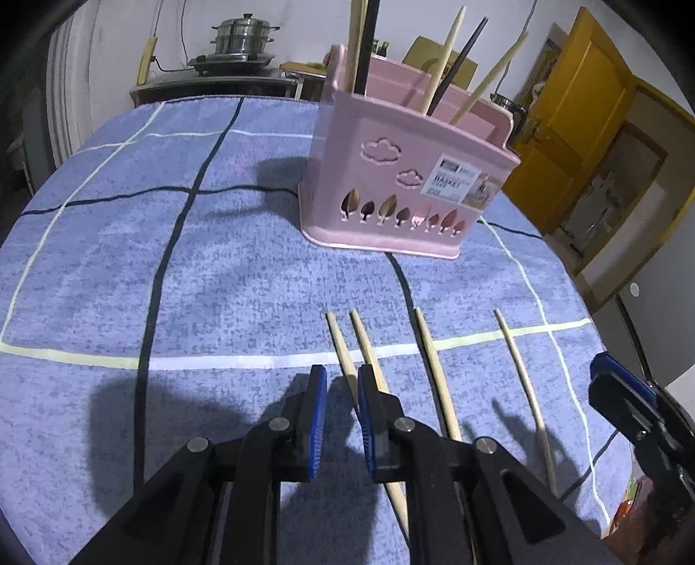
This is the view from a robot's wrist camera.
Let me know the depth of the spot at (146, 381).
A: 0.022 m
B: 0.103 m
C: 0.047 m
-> B: 0.103 m
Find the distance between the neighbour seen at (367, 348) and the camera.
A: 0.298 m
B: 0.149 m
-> B: 0.149 m
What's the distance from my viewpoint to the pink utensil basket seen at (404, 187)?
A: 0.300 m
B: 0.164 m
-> B: 0.164 m
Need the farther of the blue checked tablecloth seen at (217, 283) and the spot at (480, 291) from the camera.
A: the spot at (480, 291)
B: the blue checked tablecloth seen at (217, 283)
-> A: the spot at (480, 291)
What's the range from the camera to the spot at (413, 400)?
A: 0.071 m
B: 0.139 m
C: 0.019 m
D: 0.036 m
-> B: 0.139 m
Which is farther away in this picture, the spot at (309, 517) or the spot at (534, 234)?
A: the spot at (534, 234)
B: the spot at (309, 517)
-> A: the spot at (534, 234)
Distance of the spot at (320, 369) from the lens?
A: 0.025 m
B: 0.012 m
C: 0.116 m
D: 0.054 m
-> C: 0.116 m
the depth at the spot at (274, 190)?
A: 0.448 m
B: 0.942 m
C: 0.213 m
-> C: 0.213 m
